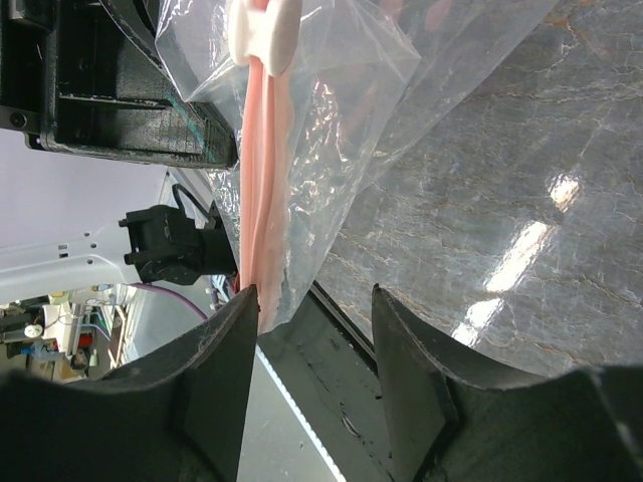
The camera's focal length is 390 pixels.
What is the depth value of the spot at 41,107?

0.175 metres

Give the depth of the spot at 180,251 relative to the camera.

0.449 metres

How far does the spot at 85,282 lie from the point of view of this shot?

0.434 metres

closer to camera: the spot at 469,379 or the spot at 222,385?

the spot at 469,379

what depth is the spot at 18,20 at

0.162 metres

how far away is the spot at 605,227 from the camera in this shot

0.244 metres

